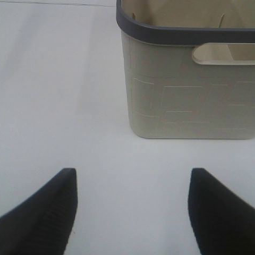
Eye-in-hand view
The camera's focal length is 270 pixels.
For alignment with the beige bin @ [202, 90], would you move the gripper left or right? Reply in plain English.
Relative to the gripper, the beige bin @ [202, 90] is on the right.
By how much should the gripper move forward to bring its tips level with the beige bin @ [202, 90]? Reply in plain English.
Depth-wise, along the approach, the beige bin @ [202, 90] lies in front of the fingers by 17.1 cm.
